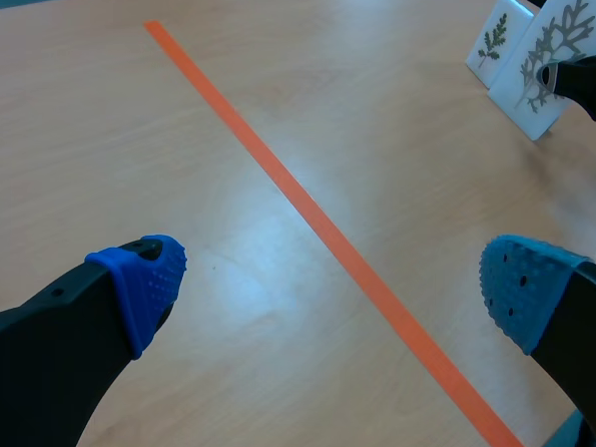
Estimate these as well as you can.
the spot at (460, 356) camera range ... 291mm
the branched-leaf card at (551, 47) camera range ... 392mm
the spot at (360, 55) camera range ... 479mm
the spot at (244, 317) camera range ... 290mm
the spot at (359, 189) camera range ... 367mm
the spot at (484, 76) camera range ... 481mm
